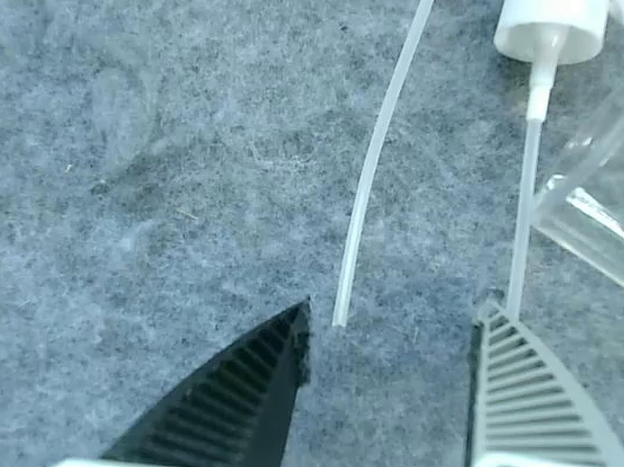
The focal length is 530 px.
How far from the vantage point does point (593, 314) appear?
0.487 ft

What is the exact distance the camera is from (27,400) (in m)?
0.167

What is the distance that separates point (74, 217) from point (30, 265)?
0.021 m

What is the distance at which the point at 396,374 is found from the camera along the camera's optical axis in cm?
15.5

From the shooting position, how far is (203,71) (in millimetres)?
169

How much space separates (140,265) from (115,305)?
1.4cm

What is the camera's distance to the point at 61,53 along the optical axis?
6.94 inches

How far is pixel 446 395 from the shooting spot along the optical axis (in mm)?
153

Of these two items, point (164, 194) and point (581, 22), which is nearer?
point (581, 22)

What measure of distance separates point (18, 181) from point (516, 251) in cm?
15.6

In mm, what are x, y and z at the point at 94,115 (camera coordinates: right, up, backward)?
(-69, 37, -172)

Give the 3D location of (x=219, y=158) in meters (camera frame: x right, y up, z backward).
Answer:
(-0.029, 0.023, -0.166)

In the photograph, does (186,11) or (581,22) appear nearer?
(581,22)

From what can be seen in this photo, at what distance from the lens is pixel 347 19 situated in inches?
6.48

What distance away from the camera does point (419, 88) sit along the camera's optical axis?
0.160 meters

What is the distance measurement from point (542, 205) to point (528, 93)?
3.3 cm

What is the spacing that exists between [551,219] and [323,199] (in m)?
0.067

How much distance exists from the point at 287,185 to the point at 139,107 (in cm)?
5.3

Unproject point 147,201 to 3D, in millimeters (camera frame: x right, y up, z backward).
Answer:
(-51, 10, -167)

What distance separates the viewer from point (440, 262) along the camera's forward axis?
15.5 centimetres

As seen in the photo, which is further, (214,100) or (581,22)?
(214,100)
